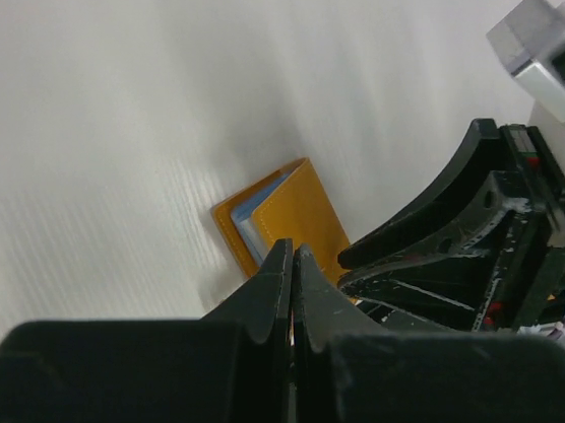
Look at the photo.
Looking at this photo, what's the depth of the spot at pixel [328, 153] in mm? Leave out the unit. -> 296
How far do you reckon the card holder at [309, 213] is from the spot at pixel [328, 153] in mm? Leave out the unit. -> 55
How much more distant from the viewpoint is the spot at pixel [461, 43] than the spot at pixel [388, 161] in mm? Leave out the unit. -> 51
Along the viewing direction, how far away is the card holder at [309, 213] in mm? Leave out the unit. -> 269
